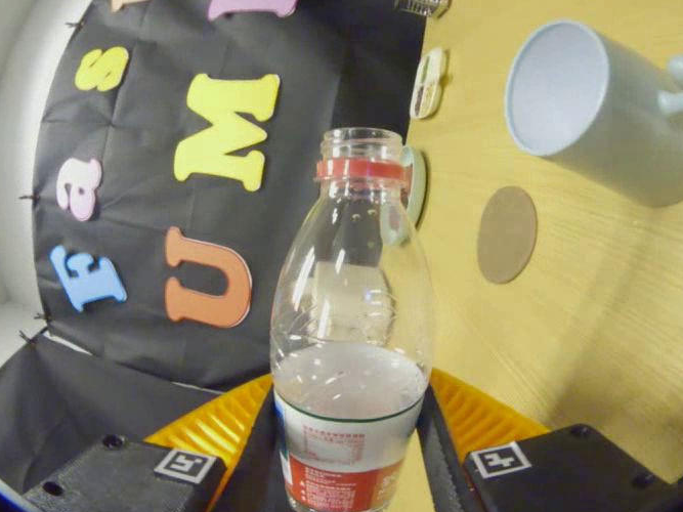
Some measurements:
The white cup @ x=606, y=112 from the round brown coaster @ x=506, y=235, distance? About 20.1 cm.
Which object lies further away from the lens, the spot at pixel x=367, y=113 or the white cup @ x=606, y=112? The spot at pixel x=367, y=113.
what is distance of the spot at pixel x=256, y=413 to the camera About 10.6 cm.
Is the camera more than 10 cm away from the round brown coaster @ x=506, y=235? Yes.
Which is farther out, the spot at pixel x=130, y=161 or the spot at pixel x=331, y=214? The spot at pixel x=130, y=161.
